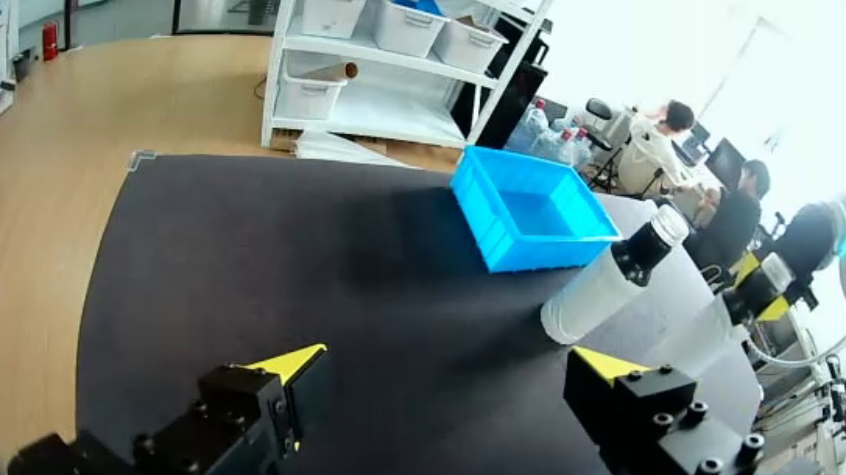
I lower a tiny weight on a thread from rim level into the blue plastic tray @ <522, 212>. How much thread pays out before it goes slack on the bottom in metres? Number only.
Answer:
0.07
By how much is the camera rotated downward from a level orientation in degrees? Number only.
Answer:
44
